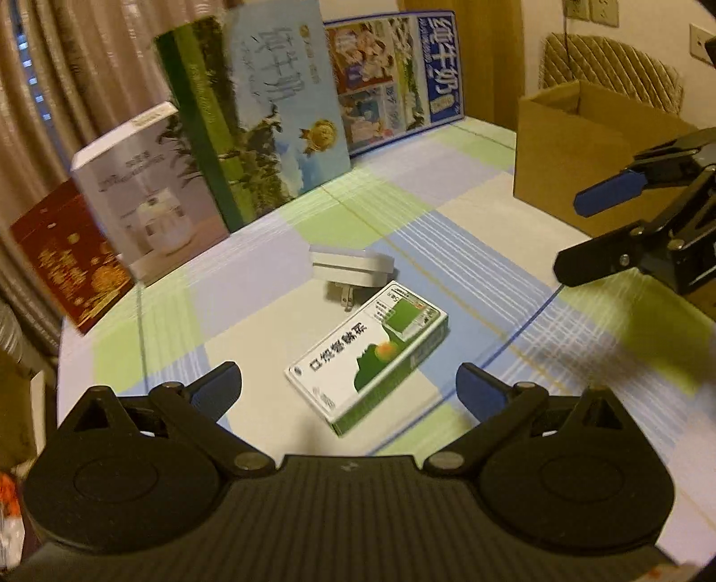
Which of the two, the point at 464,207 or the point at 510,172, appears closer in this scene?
the point at 464,207

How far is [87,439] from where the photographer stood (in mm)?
52

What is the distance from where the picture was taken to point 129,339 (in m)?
0.308

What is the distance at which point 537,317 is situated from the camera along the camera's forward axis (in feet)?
0.816

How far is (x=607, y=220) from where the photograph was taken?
0.872 ft

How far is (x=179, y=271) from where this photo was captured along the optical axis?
375 mm

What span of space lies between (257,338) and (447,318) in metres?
0.162

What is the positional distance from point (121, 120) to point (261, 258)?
1037 millimetres

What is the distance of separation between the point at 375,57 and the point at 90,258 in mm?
475

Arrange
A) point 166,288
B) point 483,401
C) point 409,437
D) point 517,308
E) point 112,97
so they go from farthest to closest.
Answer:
point 112,97 → point 166,288 → point 517,308 → point 409,437 → point 483,401

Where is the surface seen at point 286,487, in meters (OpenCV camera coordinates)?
(-0.012, 0.037, 0.053)

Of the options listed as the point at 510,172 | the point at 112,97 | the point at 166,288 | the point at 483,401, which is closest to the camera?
the point at 483,401

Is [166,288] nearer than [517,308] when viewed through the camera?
No

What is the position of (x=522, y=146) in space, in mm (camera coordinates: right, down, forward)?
(191, -152, 313)

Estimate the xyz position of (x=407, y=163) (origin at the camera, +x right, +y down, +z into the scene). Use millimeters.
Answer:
(85, -176, 463)

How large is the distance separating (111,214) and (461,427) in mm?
390

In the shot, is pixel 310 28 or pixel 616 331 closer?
pixel 616 331

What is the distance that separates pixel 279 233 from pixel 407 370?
0.782 ft

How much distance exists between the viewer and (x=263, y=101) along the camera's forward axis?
0.338 metres

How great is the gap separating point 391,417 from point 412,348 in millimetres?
50

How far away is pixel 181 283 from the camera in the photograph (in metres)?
0.359

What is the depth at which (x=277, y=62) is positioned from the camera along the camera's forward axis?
319 mm

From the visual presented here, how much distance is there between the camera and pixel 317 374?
21.7cm
